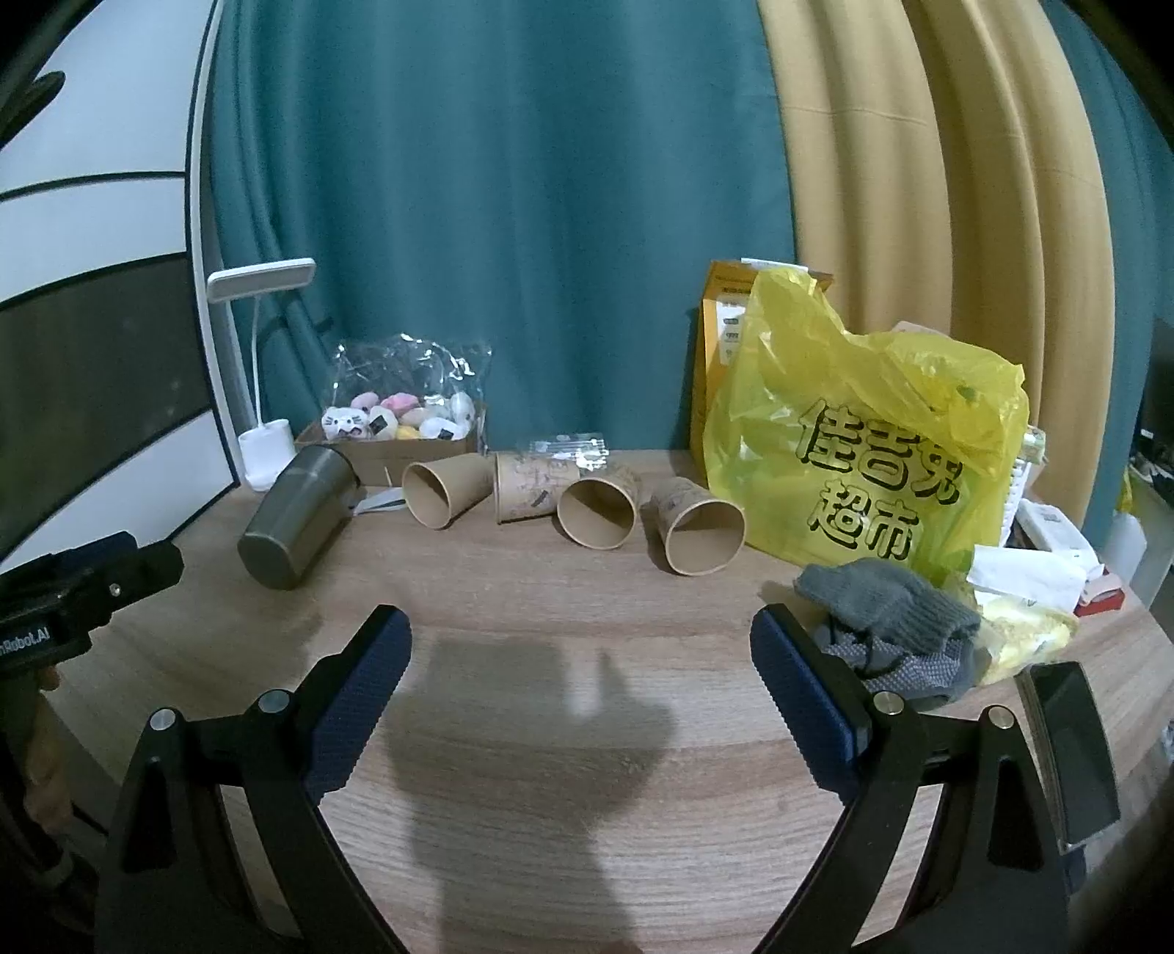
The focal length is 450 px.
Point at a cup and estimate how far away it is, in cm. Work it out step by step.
Pixel: (470, 478)
Endpoints: (445, 458), (454, 517)
Size in the image = sqrt((454 - 445)^2 + (517 - 458)^2) = 60 px
True size: about 6.2 cm
Depth = focal length * true size / size in the image = 450 * 6.2 / 60 = 46.5 cm
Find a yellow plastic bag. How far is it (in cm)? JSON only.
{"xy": [850, 445], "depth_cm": 35.2}
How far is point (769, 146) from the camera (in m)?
0.426
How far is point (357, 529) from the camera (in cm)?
45.7
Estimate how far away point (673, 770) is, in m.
0.216
